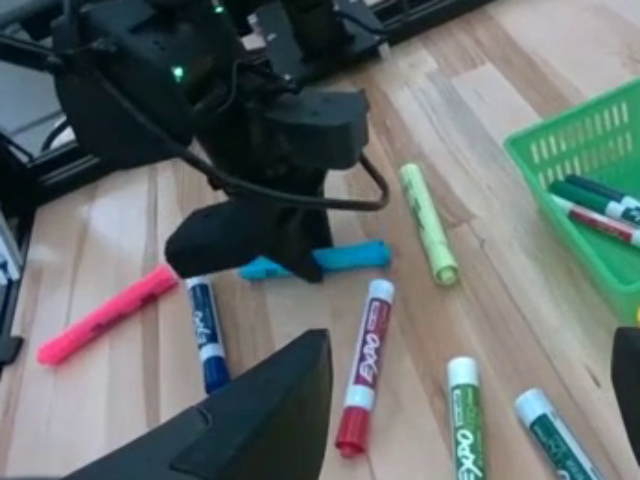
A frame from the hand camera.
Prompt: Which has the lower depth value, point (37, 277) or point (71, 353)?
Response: Looks like point (71, 353).

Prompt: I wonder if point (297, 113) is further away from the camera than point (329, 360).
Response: Yes.

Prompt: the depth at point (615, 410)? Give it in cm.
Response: The camera is 30.2 centimeters from point (615, 410).

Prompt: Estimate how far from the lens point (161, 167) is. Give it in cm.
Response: That's 65.9 centimeters.

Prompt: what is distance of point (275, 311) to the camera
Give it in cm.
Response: The camera is 45.3 centimeters from point (275, 311).

